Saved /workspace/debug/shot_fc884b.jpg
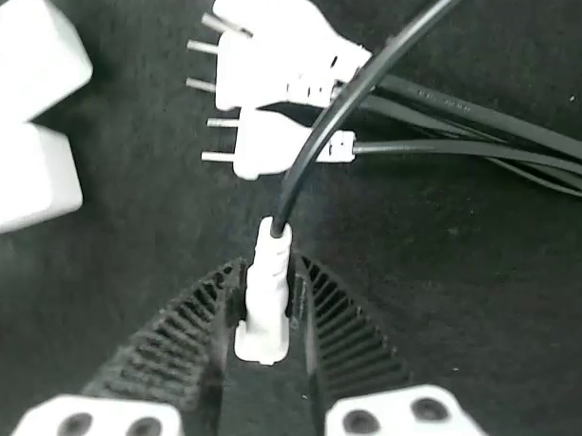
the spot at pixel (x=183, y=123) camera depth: 15.8cm
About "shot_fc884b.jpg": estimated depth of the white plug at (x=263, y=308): 12.4cm
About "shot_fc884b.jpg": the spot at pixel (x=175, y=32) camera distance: 15.3cm
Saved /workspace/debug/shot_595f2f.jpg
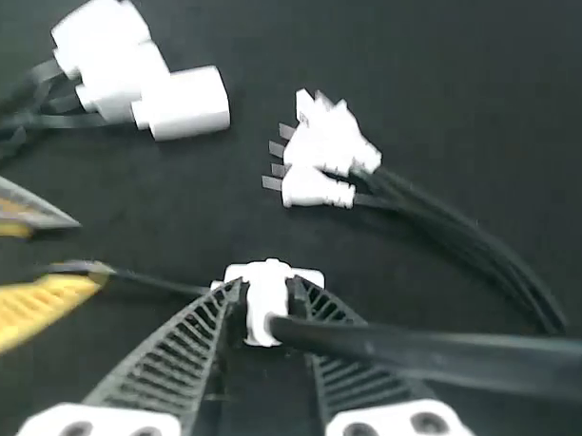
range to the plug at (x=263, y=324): 11.9cm
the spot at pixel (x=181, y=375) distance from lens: 8.7cm
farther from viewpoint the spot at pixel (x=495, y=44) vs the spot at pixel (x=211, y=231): the spot at pixel (x=495, y=44)
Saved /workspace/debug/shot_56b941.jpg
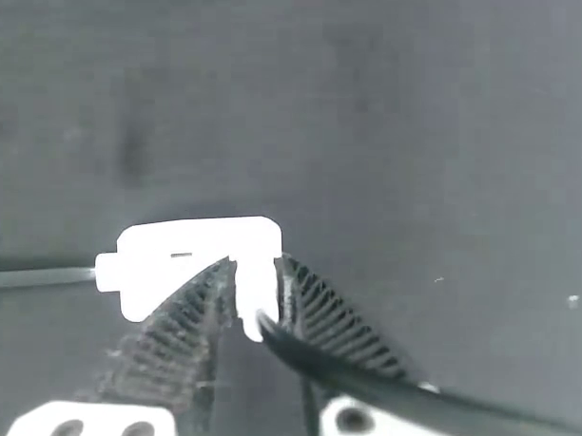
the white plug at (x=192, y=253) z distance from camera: 14.6cm
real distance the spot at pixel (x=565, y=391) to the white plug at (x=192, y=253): 25.3cm
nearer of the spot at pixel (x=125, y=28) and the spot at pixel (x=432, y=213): the spot at pixel (x=125, y=28)
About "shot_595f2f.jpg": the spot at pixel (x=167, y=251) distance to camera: 23.1cm
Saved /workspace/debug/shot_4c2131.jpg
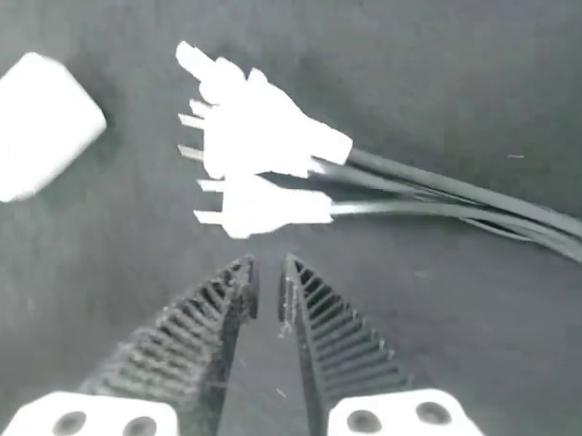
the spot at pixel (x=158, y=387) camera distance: 8.8cm
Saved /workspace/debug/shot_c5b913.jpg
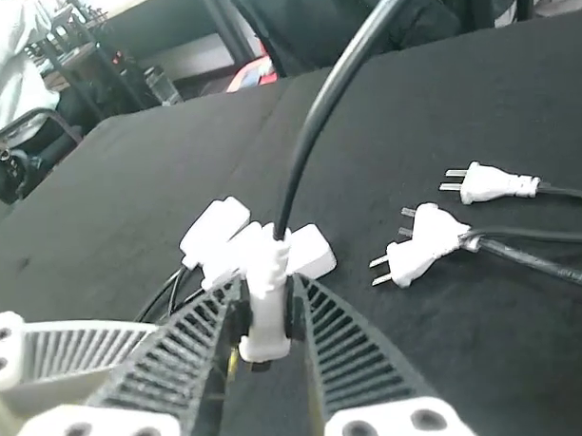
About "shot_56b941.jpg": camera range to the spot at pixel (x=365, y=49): 17.9cm
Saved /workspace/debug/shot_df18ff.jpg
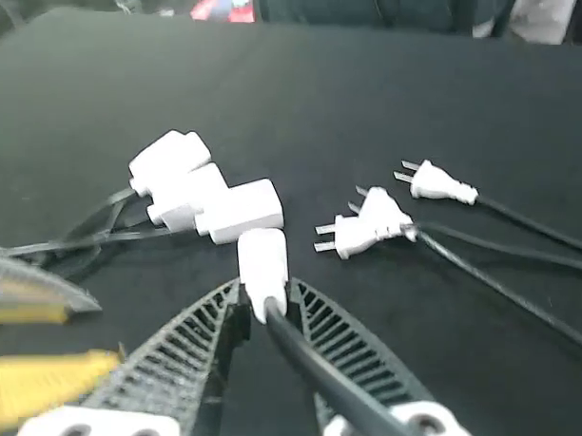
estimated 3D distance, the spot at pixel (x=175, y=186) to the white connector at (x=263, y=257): 18.1cm
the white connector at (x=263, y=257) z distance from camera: 12.4cm
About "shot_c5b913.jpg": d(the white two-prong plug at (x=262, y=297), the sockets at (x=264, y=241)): 1.7cm
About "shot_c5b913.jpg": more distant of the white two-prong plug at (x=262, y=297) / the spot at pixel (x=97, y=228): the spot at pixel (x=97, y=228)
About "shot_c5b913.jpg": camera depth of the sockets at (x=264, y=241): 11.6cm
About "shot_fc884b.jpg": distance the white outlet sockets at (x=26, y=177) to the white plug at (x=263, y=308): 9.4cm
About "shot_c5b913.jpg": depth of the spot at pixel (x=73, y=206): 49.3cm
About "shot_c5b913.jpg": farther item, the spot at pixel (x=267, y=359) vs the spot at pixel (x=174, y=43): the spot at pixel (x=174, y=43)
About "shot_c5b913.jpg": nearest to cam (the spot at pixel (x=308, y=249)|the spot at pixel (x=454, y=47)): the spot at pixel (x=308, y=249)
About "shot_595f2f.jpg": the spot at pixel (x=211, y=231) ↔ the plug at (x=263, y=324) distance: 12.3cm
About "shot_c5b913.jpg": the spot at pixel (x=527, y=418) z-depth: 17.4cm
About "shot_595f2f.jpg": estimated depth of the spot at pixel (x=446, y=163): 25.1cm
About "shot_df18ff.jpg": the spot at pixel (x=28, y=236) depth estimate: 30.9cm
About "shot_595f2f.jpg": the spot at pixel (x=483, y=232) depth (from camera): 23.6cm
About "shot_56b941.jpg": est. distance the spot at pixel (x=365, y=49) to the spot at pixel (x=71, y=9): 10.9cm
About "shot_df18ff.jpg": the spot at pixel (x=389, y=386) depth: 8.9cm
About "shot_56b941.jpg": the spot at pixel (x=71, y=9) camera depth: 13.2cm
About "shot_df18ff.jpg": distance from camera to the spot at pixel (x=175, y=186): 28.8cm
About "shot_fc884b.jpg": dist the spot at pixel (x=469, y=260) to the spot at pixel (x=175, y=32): 13.2cm
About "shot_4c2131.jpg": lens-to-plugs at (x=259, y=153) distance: 15.4cm
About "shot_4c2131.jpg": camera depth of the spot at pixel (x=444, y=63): 16.1cm
